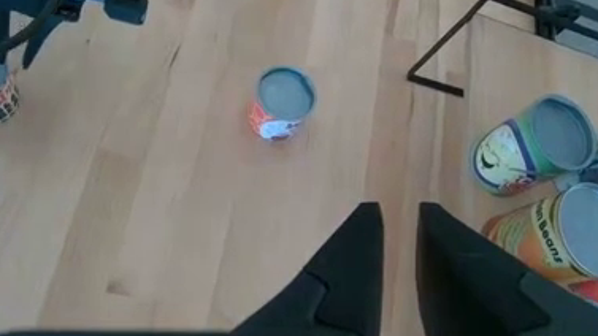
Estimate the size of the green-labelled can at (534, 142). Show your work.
Actual size ~ 10.3 cm
Endpoints: (471, 166), (589, 123)
Size in the image = sqrt((589 - 471)**2 + (166 - 123)**2) = 126 px
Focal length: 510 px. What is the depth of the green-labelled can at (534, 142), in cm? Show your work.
Distance from the camera = focal length * actual size / size in the image = 510 * 10.3 / 126 = 41.7 cm
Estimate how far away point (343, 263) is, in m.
0.075
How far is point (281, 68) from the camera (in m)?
0.537
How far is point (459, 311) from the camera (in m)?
0.076
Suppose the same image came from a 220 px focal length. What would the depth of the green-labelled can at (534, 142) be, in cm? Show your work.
Distance from the camera = focal length * actual size / size in the image = 220 * 10.3 / 126 = 18.0 cm
